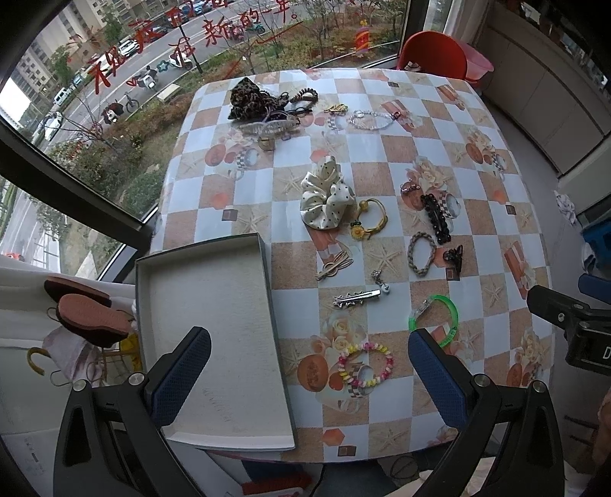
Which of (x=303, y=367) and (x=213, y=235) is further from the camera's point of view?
(x=213, y=235)

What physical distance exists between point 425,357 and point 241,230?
306mm

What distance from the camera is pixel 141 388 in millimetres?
59

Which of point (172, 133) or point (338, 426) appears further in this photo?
point (172, 133)

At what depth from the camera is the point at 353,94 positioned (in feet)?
1.319

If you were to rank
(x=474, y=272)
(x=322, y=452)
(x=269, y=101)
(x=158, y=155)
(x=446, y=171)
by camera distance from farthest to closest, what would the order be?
(x=158, y=155)
(x=269, y=101)
(x=446, y=171)
(x=474, y=272)
(x=322, y=452)

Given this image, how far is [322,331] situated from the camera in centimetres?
29.9

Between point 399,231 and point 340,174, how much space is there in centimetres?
12.7

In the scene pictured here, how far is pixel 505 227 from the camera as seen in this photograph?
1.020ft

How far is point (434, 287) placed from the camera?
0.989ft

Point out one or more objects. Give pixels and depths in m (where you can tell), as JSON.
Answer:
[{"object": "green bangle", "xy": [439, 317]}, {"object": "grey empty tray", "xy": [214, 344]}, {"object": "cream scrunchie", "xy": [327, 199], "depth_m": 0.327}, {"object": "clear bead chain", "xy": [372, 119]}, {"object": "checked tablecloth", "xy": [382, 153], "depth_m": 0.359}, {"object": "silver clip", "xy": [357, 297], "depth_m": 0.299}]

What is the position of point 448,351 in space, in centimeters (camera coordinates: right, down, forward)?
(20.3, 13.1, 27.8)

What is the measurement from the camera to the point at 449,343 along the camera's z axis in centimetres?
28.1

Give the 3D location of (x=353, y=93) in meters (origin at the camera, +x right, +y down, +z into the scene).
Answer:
(0.097, -0.358, 0.403)

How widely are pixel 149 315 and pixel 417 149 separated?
0.536m

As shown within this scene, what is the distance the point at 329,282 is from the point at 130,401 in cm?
27.9

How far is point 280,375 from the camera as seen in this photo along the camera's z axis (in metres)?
0.286

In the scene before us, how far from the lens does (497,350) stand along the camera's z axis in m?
0.266
